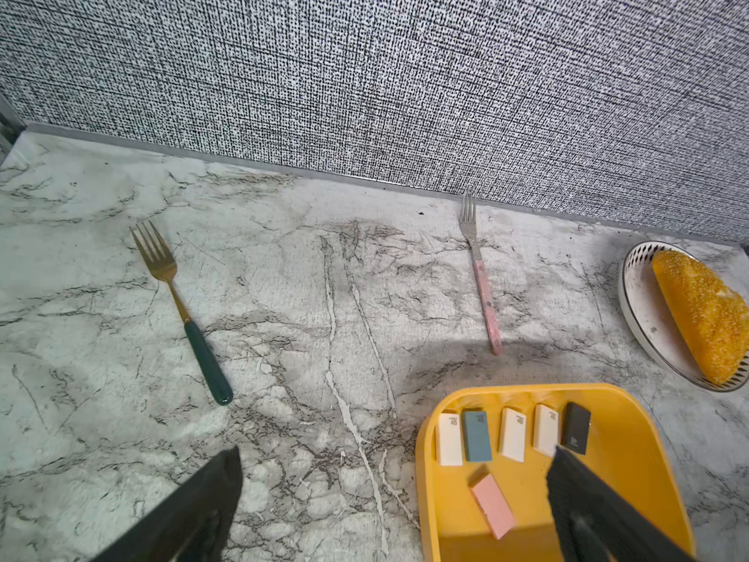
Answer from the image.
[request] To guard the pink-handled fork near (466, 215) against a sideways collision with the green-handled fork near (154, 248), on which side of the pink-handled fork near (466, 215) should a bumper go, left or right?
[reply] left
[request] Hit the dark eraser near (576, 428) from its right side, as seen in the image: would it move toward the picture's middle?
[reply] yes
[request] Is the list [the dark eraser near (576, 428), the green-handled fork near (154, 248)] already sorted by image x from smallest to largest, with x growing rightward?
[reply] no
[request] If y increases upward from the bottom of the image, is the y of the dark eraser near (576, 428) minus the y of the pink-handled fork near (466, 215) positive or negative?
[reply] negative
